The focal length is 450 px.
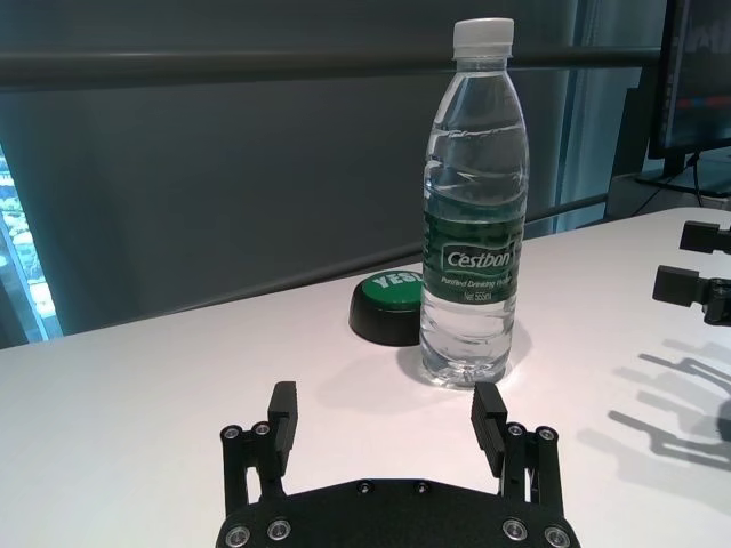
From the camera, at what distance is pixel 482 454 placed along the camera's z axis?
0.251 meters

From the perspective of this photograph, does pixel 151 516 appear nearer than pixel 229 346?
Yes

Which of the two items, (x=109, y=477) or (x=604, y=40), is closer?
(x=109, y=477)

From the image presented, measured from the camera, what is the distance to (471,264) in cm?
25.7

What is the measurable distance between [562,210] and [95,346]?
1.176 metres

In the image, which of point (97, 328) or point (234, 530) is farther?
point (97, 328)

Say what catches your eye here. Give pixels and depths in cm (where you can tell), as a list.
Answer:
- green button (392, 306): 35.3 cm
- upright water bottle (474, 204)
- tabletop (137, 400): 30.6 cm

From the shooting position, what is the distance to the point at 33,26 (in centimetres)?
63.9

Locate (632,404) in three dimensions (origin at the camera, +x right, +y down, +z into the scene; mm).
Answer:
(173, 84, 285)

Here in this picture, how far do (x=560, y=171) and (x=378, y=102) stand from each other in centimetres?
77.6

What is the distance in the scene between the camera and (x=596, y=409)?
0.281 metres

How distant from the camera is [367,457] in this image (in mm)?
254

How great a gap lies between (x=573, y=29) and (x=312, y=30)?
80.8 cm

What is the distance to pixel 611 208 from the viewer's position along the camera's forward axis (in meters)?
1.160

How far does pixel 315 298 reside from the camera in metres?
0.441

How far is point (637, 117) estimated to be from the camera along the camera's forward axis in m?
1.146

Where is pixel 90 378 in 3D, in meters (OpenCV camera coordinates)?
(-0.203, 0.079, 0.332)

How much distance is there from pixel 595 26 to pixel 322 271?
1099 mm
